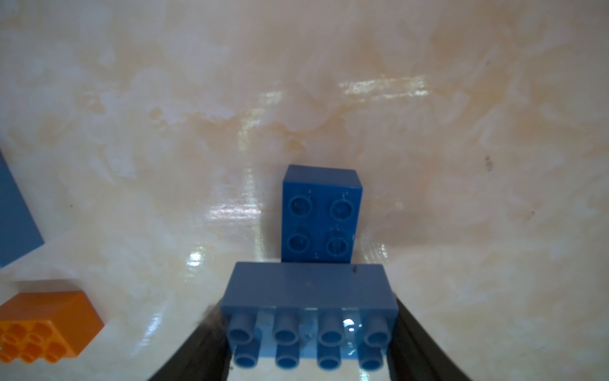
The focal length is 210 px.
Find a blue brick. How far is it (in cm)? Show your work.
Location: (322, 192)
Edge pixels: (282, 212), (358, 216)
Size in the image = √((358 - 282)² + (216 - 212)²) = 76 px
Actual size ≈ 2.9 cm
Distance = focal length · actual size / size in the image = 210 · 2.9 / 76 = 8.0 cm
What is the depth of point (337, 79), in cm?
8.9
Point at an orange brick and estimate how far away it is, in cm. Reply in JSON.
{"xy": [62, 320], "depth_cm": 12.7}
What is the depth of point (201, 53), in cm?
8.8
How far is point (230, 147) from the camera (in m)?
0.101
